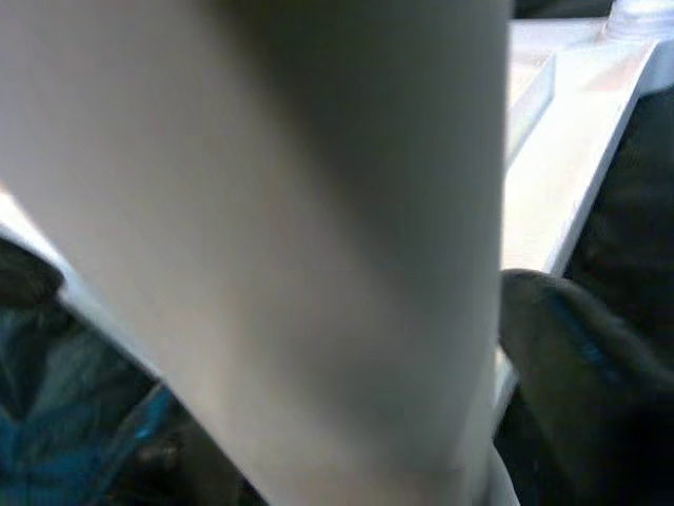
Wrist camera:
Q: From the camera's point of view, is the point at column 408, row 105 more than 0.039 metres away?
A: yes
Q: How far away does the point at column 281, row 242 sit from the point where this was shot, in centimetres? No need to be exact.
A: I'd say 6 centimetres.
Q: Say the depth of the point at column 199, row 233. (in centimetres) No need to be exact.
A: About 6 centimetres from the camera.
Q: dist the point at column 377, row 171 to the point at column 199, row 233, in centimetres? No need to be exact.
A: Around 3 centimetres, point to point.
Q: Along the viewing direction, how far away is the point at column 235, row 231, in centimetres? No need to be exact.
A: Somewhere near 6 centimetres.
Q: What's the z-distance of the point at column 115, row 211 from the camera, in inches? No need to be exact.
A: Its depth is about 3 inches.
